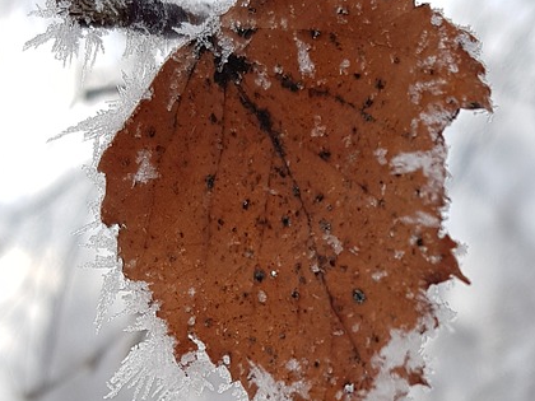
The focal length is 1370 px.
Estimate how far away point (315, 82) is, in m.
0.127
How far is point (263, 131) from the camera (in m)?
0.128
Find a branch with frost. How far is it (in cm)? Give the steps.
Pixel: (114, 9)
Edge pixels: (43, 8), (209, 14)
Apparent size = √((209 - 43)² + (14 - 8)²) = 166 px
Physical size ≈ 1.5 cm
Distance from the camera = focal length · physical size / apparent size = 1370 · 1.5 / 166 = 12.4 cm
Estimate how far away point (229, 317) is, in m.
0.125
